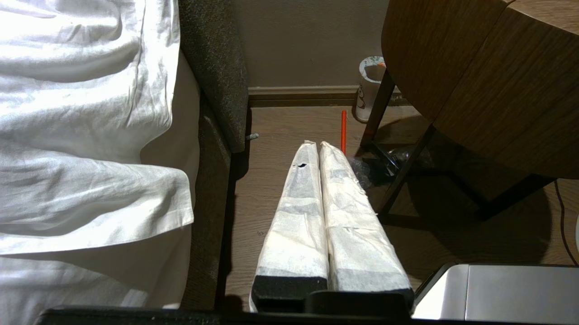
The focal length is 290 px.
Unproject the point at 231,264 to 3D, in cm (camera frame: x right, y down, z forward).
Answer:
(-14.7, 23.7, 73.2)

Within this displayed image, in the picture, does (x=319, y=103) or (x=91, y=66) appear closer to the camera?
(x=91, y=66)

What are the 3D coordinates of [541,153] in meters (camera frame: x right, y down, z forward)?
(0.258, -0.017, 0.299)

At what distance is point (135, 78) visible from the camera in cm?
27.1

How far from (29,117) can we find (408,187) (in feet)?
2.660

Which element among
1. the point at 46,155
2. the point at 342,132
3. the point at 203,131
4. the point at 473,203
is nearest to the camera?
the point at 46,155

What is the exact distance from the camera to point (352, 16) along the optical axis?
27.11 inches

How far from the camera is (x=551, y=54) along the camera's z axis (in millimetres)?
230

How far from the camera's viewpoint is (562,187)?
30.64 inches

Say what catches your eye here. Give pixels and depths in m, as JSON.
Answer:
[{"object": "cup", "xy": [369, 87], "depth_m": 0.796}, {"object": "orange stick", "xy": [344, 130], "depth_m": 0.927}]

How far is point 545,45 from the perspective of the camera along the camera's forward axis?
0.229m

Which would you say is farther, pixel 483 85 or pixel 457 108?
pixel 457 108

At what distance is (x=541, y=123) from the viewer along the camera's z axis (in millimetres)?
271

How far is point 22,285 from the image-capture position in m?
0.180

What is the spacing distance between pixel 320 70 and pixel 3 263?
0.794 meters

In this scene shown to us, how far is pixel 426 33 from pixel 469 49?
52mm

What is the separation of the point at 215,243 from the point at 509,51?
21.42 inches

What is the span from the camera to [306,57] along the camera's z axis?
80.1 centimetres
